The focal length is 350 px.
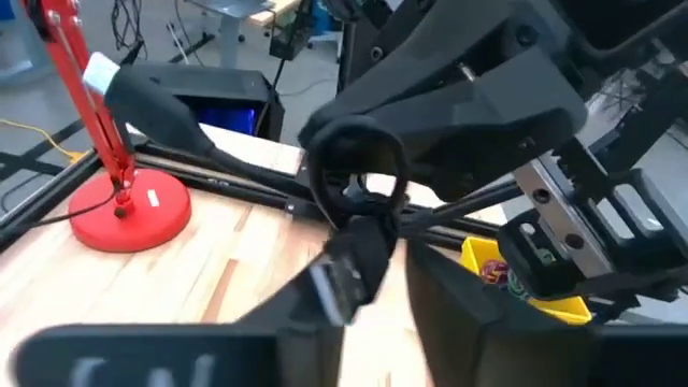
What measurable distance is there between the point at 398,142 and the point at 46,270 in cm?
49.9

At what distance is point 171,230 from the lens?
0.475 meters

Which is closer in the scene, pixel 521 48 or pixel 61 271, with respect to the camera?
pixel 521 48

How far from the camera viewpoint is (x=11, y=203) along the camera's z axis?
1465 mm

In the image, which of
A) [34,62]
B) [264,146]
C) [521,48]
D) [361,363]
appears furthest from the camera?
[34,62]

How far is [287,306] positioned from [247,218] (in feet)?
1.642

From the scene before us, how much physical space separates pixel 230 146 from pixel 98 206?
0.258m

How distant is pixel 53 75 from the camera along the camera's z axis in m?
2.268

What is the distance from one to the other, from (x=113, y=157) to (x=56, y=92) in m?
2.402

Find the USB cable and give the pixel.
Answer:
(355, 184)

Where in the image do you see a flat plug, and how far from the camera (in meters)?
[343,276], 0.082 meters

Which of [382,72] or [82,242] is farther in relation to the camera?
[82,242]

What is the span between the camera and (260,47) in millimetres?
3266

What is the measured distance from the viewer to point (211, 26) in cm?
304.5

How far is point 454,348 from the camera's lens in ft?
0.233

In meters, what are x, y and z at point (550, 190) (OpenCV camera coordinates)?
(0.076, -0.002, 0.129)

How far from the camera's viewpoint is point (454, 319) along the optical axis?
7.0 cm

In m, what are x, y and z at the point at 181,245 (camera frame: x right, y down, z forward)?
(-0.228, 0.067, 0.477)

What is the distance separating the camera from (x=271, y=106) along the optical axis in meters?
1.229
